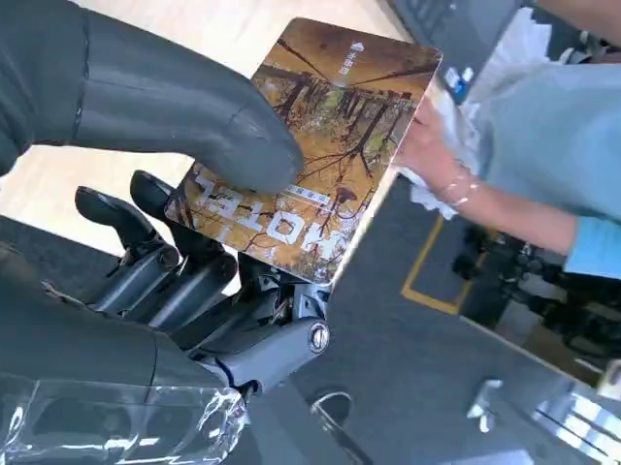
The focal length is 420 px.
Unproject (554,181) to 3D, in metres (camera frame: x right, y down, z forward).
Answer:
(0.431, -0.090, 0.763)

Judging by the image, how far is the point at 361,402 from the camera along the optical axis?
2.192 meters

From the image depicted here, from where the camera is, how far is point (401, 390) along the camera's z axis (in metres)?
2.413

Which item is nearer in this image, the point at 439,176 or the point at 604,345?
the point at 439,176

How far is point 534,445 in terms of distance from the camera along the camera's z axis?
281.8cm

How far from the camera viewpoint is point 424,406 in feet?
8.706

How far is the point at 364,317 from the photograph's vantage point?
6.441ft

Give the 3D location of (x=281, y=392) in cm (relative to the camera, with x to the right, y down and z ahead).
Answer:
(-10.6, 58.2, 150.8)

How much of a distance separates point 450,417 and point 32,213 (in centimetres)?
318.2

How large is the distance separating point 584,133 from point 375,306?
138.7 centimetres

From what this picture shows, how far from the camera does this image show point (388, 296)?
2.034 metres

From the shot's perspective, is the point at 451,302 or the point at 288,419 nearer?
the point at 288,419

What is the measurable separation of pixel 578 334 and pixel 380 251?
906 mm

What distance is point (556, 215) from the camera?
678 mm

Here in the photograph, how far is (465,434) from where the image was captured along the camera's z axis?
10.622ft

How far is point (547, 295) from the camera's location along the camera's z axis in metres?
2.087

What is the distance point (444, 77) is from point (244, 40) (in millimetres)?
277

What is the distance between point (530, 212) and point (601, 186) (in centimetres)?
13.9

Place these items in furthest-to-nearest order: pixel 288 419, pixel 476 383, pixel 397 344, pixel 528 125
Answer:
pixel 476 383 → pixel 397 344 → pixel 288 419 → pixel 528 125

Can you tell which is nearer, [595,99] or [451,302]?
[595,99]

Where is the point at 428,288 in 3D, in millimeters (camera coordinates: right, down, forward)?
(611, 292, 2221)

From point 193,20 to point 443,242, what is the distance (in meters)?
1.980

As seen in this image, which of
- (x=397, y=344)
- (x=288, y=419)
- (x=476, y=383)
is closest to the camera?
(x=288, y=419)
